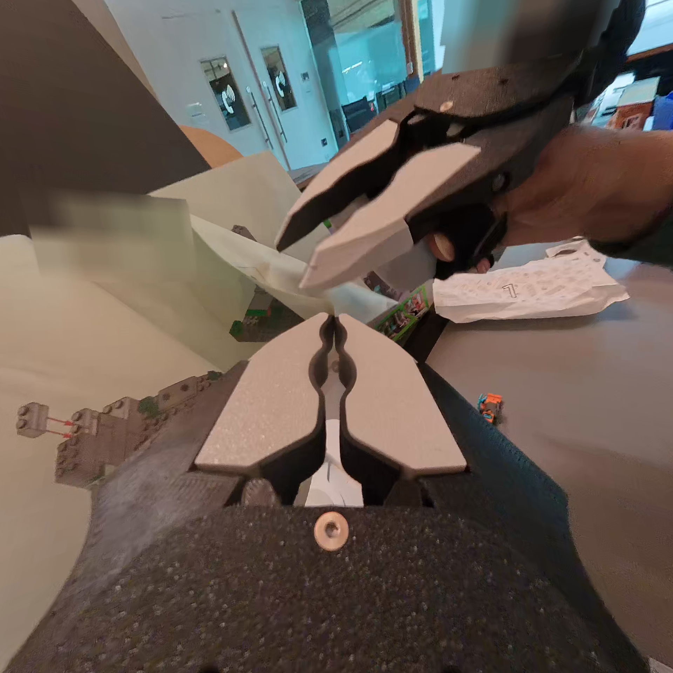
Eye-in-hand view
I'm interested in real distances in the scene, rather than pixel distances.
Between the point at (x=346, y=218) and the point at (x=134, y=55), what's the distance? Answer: Somewhere around 505 cm.
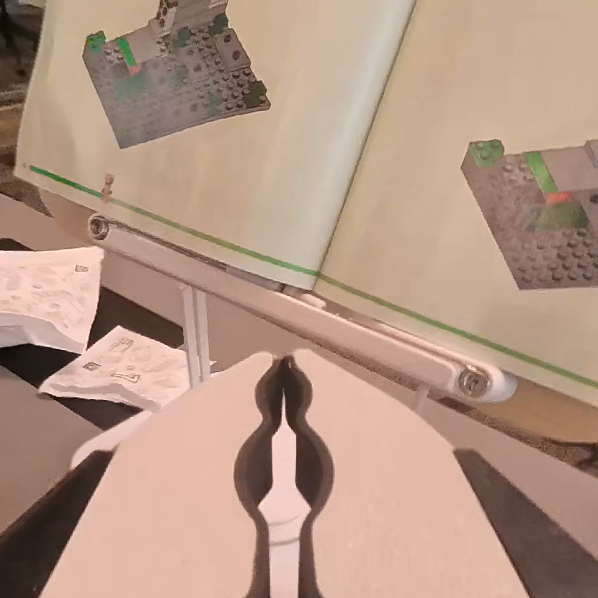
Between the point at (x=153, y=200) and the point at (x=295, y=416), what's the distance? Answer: Somewhere around 18 cm.
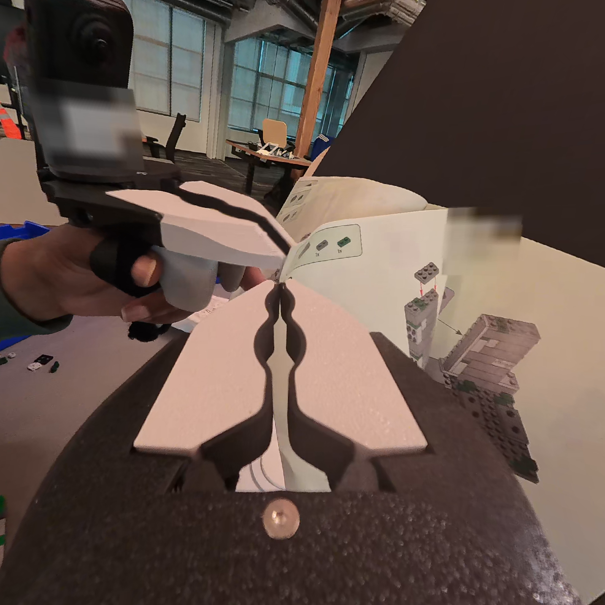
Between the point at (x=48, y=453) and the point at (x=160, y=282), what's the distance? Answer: Somewhere around 32 cm.
